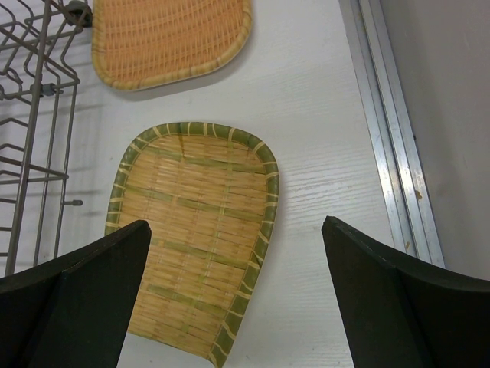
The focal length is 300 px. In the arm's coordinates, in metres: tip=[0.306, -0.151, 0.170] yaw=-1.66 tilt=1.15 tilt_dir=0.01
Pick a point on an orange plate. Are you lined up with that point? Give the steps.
Orange plate: at (168, 38)
Spot straight below the gripper: (271, 243)
Offset right in the image ≈ -0.116 m
Offset up in the image ≈ 0.244 m
Image right, in the arm's axes = (cos(yaw), sin(yaw)) = (cos(-1.66), sin(-1.66)) = (-0.089, -0.996)
Image up, in the arm's axes = (-sin(yaw), cos(yaw)) = (0.996, -0.089)
Move = offset right × image right + offset up × image up = -0.116 × (-0.089, -0.996) + 0.244 × (0.996, -0.089) = (0.253, 0.094) m
Target = tip + move = (0.306, -0.151) + (0.253, 0.094) = (0.559, -0.057) m
Distance to move = √(0.253² + 0.094²) = 0.270 m
Lined up (within 0.02 m)? 0.270 ≥ 0.02, so no
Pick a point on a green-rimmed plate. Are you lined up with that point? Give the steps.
Green-rimmed plate: at (195, 245)
Spot straight below the gripper: (271, 243)
Offset right in the image ≈ -0.077 m
Offset up in the image ≈ 0.002 m
Image right, in the arm's axes = (cos(yaw), sin(yaw)) = (cos(-1.66), sin(-1.66)) = (-0.089, -0.996)
Image up, in the arm's axes = (-sin(yaw), cos(yaw)) = (0.996, -0.089)
Move = offset right × image right + offset up × image up = -0.077 × (-0.089, -0.996) + 0.002 × (0.996, -0.089) = (0.009, 0.077) m
Target = tip + move = (0.306, -0.151) + (0.009, 0.077) = (0.315, -0.074) m
Distance to move = √(0.009² + 0.077²) = 0.078 m
Lined up (within 0.02 m)? 0.078 ≥ 0.02, so no
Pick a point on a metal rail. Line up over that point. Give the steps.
Metal rail: at (390, 138)
Spot straight below the gripper: (271, 243)
Offset right in the image ≈ 0.116 m
Offset up in the image ≈ 0.100 m
Image right, in the arm's axes = (cos(yaw), sin(yaw)) = (cos(-1.66), sin(-1.66)) = (-0.089, -0.996)
Image up, in the arm's axes = (-sin(yaw), cos(yaw)) = (0.996, -0.089)
Move = offset right × image right + offset up × image up = 0.116 × (-0.089, -0.996) + 0.100 × (0.996, -0.089) = (0.089, -0.124) m
Target = tip + move = (0.306, -0.151) + (0.089, -0.124) = (0.395, -0.275) m
Distance to move = √(0.089² + (-0.124)²) = 0.153 m
Lined up before the move (within 0.02 m)? 0.153 ≥ 0.02, so no
